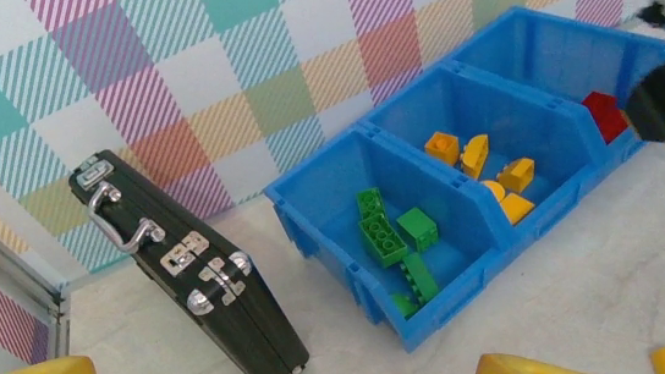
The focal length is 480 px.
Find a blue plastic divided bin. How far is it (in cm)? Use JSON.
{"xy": [495, 88], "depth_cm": 58.2}
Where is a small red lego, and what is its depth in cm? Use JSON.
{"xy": [603, 109], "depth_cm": 62.0}
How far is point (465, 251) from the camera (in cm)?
56.1
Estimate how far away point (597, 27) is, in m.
0.601
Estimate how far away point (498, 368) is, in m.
0.083
